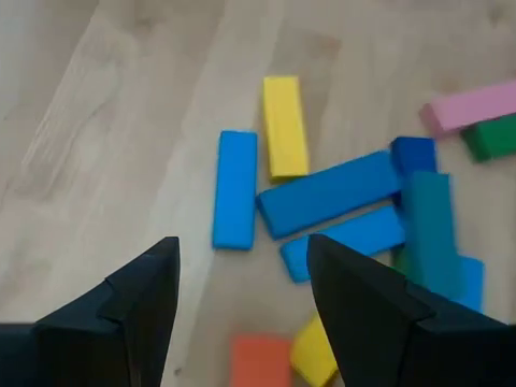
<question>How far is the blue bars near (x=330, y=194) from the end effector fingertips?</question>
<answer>I'd put it at 12.8 centimeters.</answer>
